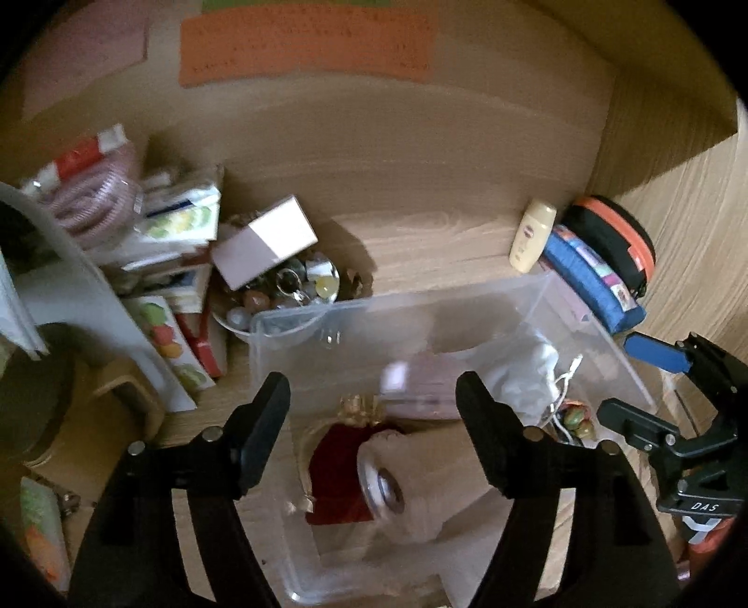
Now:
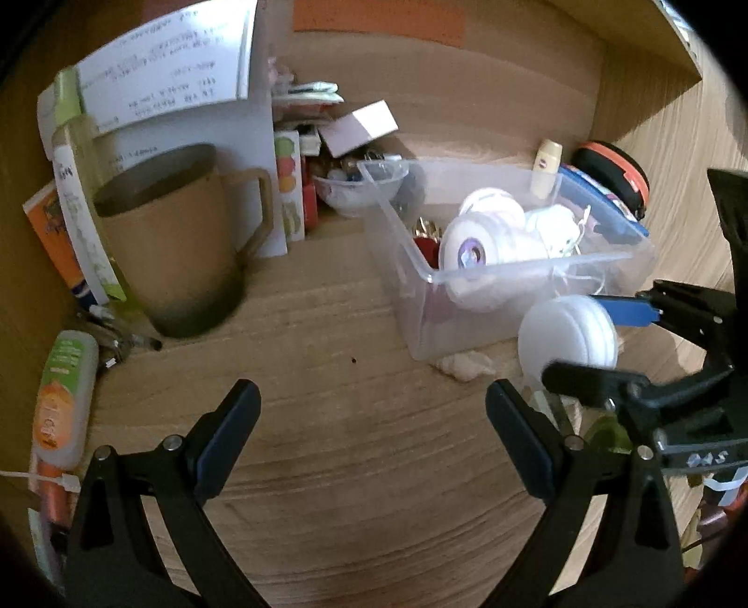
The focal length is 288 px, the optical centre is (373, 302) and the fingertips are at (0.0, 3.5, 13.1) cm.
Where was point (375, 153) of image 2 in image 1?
[291, 272]
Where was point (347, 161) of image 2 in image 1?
[250, 295]
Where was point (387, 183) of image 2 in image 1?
[298, 331]
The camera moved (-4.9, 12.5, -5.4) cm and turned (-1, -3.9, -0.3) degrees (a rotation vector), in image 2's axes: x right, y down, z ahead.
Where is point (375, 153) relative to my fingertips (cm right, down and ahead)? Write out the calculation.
Same point in image 1: (291, 272)
Lens distortion: too large to triangulate
Depth by eye ≈ 26.3 cm
Right of the camera ≈ 0.2 cm
Down from the camera ≈ -15.1 cm
From the fingertips = (right, down, depth) - fingertips = (0.2, -15.1, 26.3) - (0.0, 3.5, 13.1) = (0.2, -18.6, 13.2) cm
Between the fingers? no
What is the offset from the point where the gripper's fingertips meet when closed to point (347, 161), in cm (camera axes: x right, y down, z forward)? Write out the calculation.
Same point in image 1: (250, 295)
Lens distortion: too large to triangulate
Depth by eye ≈ 24.7 cm
Right of the camera ≈ -2.5 cm
Down from the camera ≈ -13.3 cm
From the fingertips = (right, down, depth) - fingertips = (-2.5, -13.3, 24.7) - (0.0, 3.5, 13.1) = (-2.5, -16.8, 11.6) cm
Between the fingers? no
